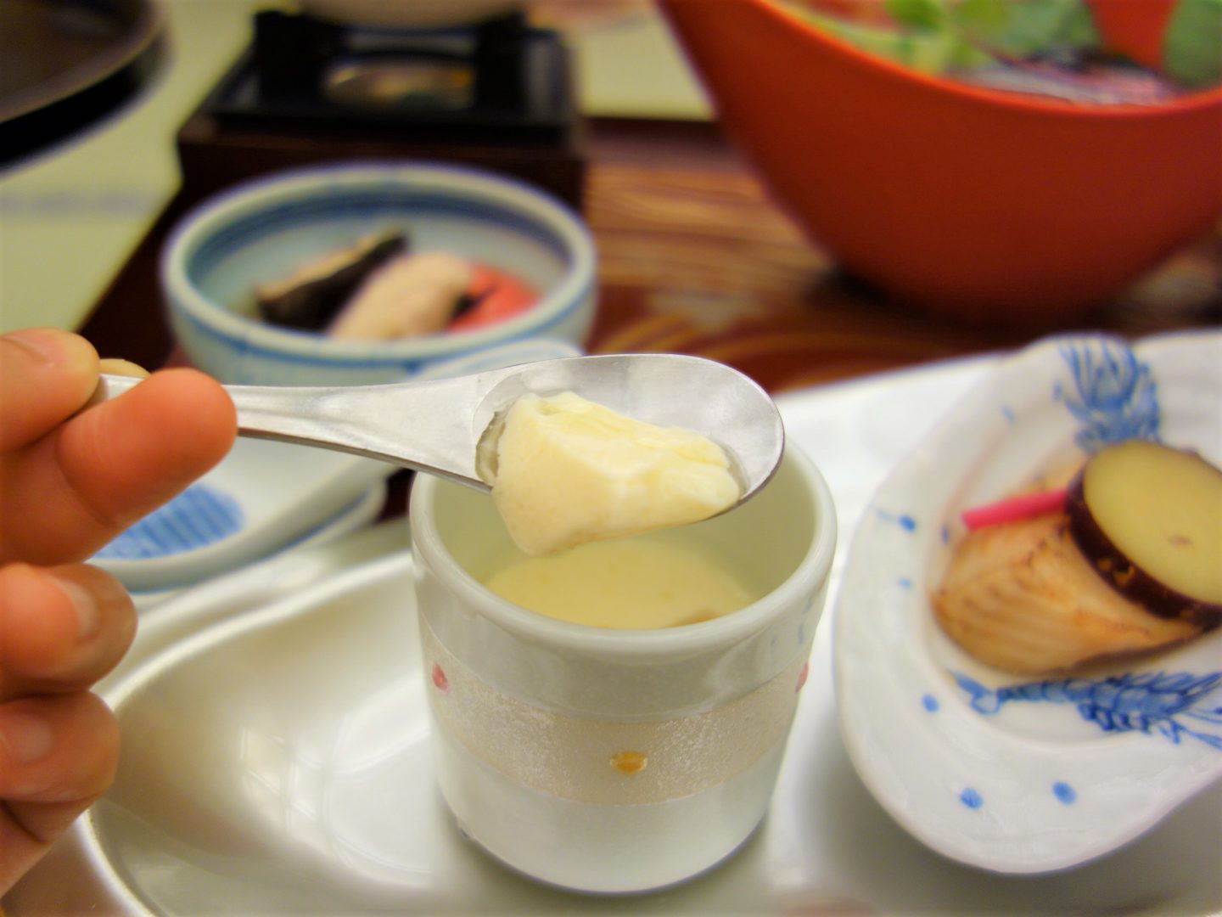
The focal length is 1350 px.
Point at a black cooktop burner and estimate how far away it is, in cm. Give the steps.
Pixel: (399, 81)
Edges: (222, 81), (571, 85)
Apparent size = √((571 − 222)² + (85 − 81)²) = 349 px
Real size ≈ 11.5 cm
Depth = focal length × real size ÷ apparent size = 1350 × 11.5 ÷ 349 = 44.5 cm
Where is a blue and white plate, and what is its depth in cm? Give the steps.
Pixel: (247, 514)
Edges: (100, 566), (394, 466)
Apparent size = √((394 − 100)² + (566 − 466)²) = 311 px
Real size ≈ 7.2 cm
Depth = focal length × real size ÷ apparent size = 1350 × 7.2 ÷ 311 = 31.3 cm
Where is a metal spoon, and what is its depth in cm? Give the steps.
Pixel: (478, 397)
Edges: (102, 397), (771, 407)
Apparent size = √((771 − 102)² + (407 − 397)²) = 669 px
Real size ≈ 11.0 cm
Depth = focal length × real size ÷ apparent size = 1350 × 11.0 ÷ 669 = 22.2 cm
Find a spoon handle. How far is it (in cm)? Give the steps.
Pixel: (361, 421)
Edges: (102, 388), (479, 432)
Apparent size = √((479 − 102)² + (432 − 388)²) = 380 px
Real size ≈ 5.9 cm
Depth = focal length × real size ÷ apparent size = 1350 × 5.9 ÷ 380 = 21.0 cm
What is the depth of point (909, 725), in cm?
26.3
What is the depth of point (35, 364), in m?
0.193
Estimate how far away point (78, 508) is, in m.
0.199
